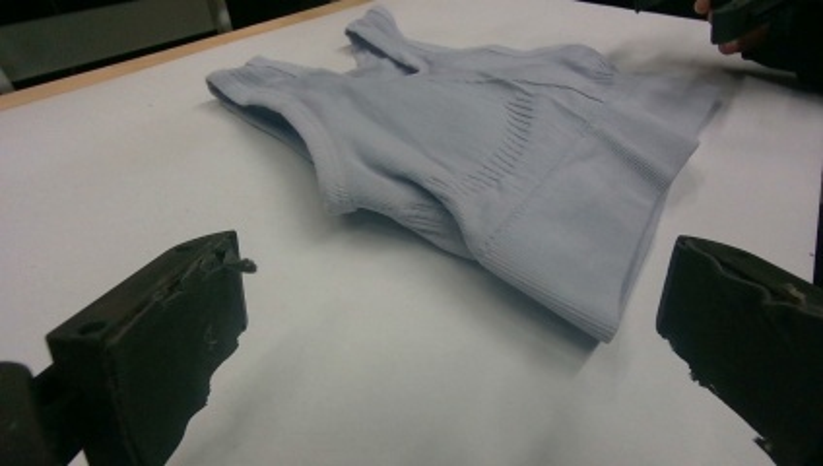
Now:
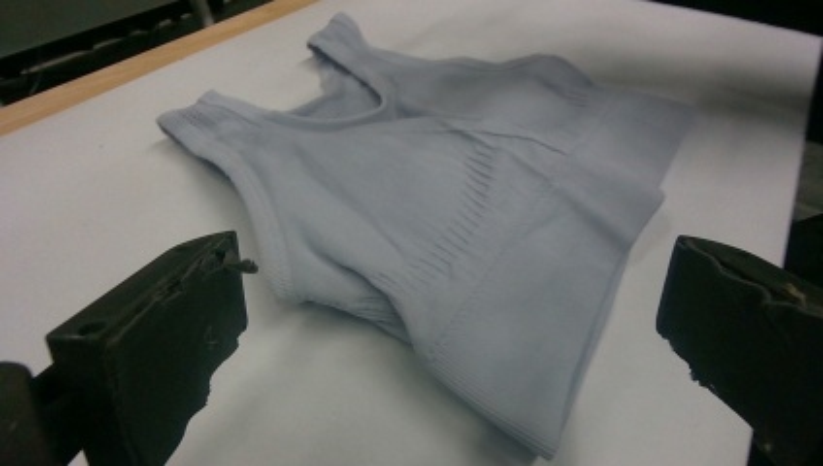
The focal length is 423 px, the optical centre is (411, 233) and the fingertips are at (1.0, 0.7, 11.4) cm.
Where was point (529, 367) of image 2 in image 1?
[581, 266]
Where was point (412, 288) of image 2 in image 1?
[464, 193]
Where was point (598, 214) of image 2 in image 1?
[636, 154]
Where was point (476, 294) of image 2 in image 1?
[526, 203]
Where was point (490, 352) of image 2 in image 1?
[543, 250]
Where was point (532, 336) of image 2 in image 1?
[582, 244]
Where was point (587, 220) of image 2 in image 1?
[625, 159]
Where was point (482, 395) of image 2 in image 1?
[539, 282]
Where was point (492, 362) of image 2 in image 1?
[545, 257]
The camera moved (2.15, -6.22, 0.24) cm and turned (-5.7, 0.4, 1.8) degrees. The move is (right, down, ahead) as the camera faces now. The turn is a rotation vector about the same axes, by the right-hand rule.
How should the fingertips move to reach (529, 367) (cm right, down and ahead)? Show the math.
Same point in image 1: (581, 266)
Lens distortion: small
Corrected for the turn = (581, 266) rotated by (5.7, -0.4, -1.8) degrees = (578, 219)
Parallax in y = 219 − 367 = -148 px
Pixels from centre = 219 − 233 = -14 px
Depth = (focal length × move down − pixels from centre × move ahead) ÷ parallax = (423 × (-6.22) − (-14) × 0.24) ÷ (-148) = (-2631.06 − (-3.36)) ÷ (-148) = -2627.7 ÷ (-148) = 17.8 cm
Right of the camera = (x − centre x) × depth ÷ focal length = (529 − 411) × 17.8 ÷ 423 = 5.0 cm
Down from the camera = (y − centre y) × depth ÷ focal length = (367 − 233) × 17.8 ÷ 423 = 5.6 cm
From the fingertips = (right, down, depth) − fingertips = (5.0, 5.6, 17.8) − (1.0, 0.7, 11.4) = (4.0, 4.9, 6.4) cm
Between the fingers? no
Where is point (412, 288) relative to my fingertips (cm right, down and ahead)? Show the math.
Same point in image 1: (464, 193)
Lens distortion: small
Corrected for the turn = (464, 193) rotated by (5.7, -0.4, -1.8) degrees = (460, 148)
Parallax in y = 148 − 288 = -140 px
Pixels from centre = 148 − 233 = -85 px
Depth = (focal length × move down − pixels from centre × move ahead) ÷ parallax = (423 × (-6.22) − (-85) × 0.24) ÷ (-140) = (-2631.06 − (-20.4)) ÷ (-140) = -2610.66 ÷ (-140) = 18.6 cm
Right of the camera = (x − centre x) × depth ÷ focal length = (412 − 411) × 18.6 ÷ 423 = 0.0 cm
Down from the camera = (y − centre y) × depth ÷ focal length = (288 − 233) × 18.6 ÷ 423 = 2.4 cm
From the fingertips = (right, down, depth) − fingertips = (0.0, 2.4, 18.6) − (1.0, 0.7, 11.4) = (-1.0, 1.7, 7.2) cm
Between the fingers? no
